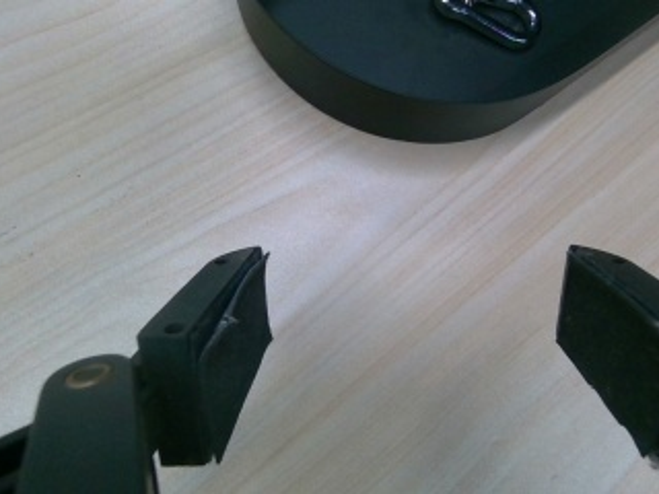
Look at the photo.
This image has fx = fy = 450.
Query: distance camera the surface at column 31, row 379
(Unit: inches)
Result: 5.7
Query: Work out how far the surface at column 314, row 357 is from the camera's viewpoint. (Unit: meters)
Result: 0.152
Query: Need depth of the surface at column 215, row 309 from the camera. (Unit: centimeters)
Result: 7.7
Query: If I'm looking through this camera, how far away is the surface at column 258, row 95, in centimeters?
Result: 17.3
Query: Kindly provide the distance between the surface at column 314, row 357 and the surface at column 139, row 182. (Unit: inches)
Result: 3.4
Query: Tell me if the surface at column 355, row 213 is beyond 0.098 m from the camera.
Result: yes
